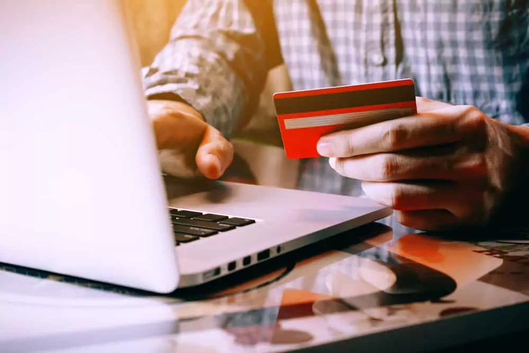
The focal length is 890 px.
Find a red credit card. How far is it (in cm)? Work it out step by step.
Pixel: (338, 111)
Edge pixels: (280, 126), (414, 91)
Apparent size = √((414 - 280)² + (126 - 91)²) = 138 px
Real size ≈ 8.3 cm
Distance = focal length · real size / apparent size = 890 · 8.3 / 138 = 53.5 cm
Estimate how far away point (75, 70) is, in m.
0.41
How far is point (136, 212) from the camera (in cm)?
41.1
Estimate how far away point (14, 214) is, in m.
0.46
